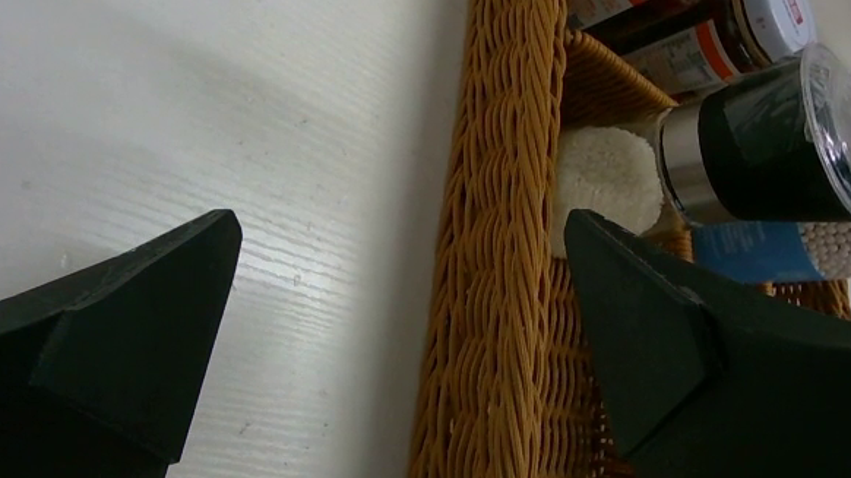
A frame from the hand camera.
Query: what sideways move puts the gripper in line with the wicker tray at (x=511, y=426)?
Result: right by 33 millimeters
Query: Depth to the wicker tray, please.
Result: 174 millimeters
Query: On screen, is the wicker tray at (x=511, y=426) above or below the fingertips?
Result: below
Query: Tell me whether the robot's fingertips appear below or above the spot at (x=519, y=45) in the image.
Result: below
